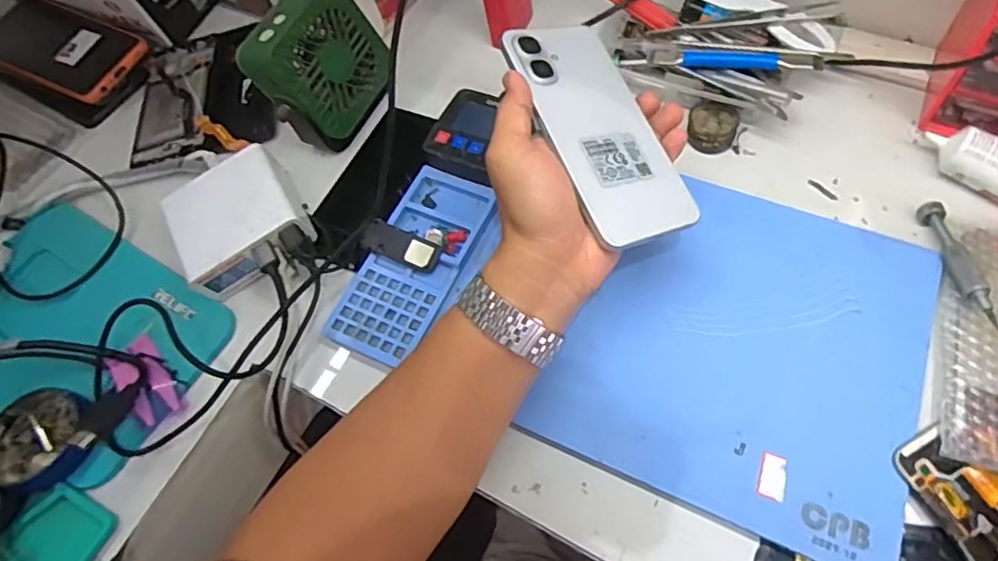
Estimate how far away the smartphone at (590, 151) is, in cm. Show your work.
Edge pixels: (540, 29), (655, 238)
Physical span across the view ≈ 15.2 cm
Span in the image = √((655 - 540)² + (238 - 29)²) = 239 px
Focal length ≈ 600 px
Depth = focal length × physical span / span in the image = 600 × 15.2 / 239 = 38.2 cm
